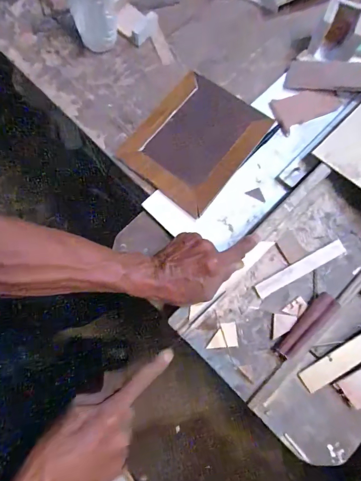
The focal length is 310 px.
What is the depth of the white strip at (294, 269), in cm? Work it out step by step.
Endpoints: (257, 293), (343, 244)
True size ≈ 13.7 cm
Size in pixels = sqrt((343 - 257)^2 + (293 - 244)^2) = 99 px
Distance from the camera = focal length * true size / size in pixels = 310 * 13.7 / 99 = 42.9 cm
